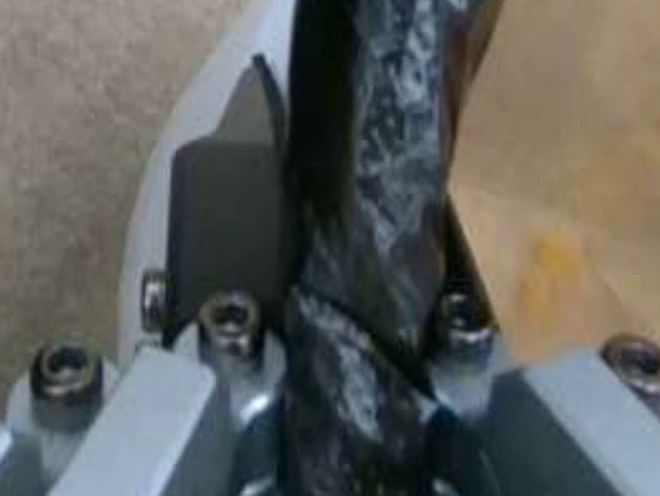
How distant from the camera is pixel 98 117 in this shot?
0.408m

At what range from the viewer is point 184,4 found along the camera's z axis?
450mm

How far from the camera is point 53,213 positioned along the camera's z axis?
38.6 centimetres

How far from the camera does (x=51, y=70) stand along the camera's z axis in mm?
400
